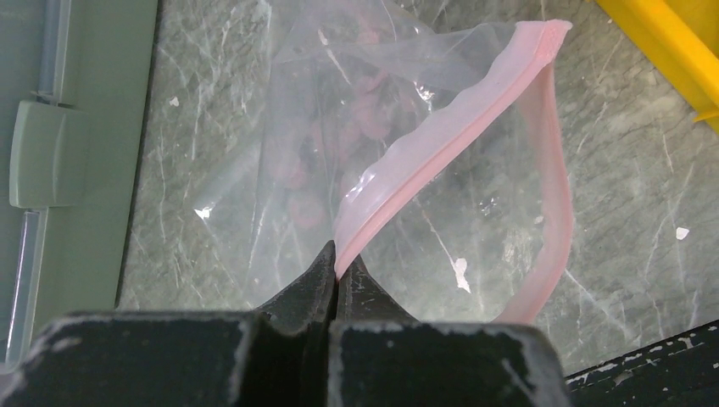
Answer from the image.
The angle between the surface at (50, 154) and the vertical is 6°.
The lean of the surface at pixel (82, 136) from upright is 19°.
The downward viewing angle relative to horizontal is 75°.
